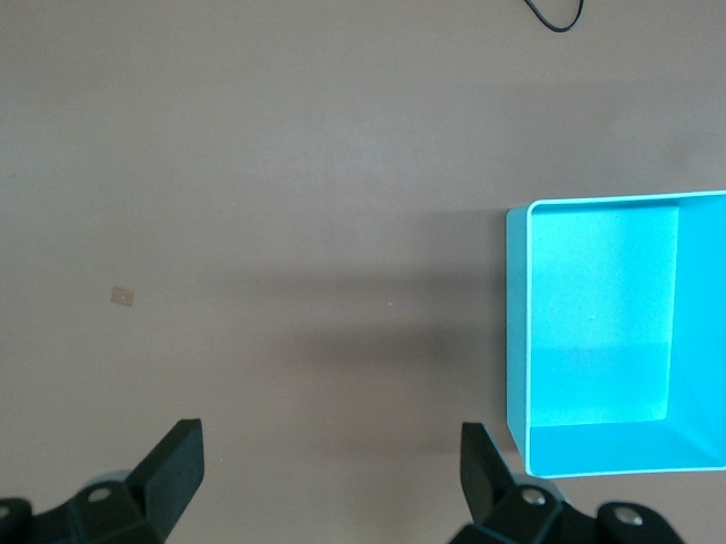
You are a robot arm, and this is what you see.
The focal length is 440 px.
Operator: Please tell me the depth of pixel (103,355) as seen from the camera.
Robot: About 586 mm
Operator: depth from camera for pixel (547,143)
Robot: About 543 mm
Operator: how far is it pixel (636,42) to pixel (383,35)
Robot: About 306 mm
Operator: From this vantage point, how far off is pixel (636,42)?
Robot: About 525 mm
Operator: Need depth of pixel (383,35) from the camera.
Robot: About 524 mm
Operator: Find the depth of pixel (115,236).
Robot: About 561 mm
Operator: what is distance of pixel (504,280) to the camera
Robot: About 569 mm
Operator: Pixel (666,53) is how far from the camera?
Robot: About 527 mm
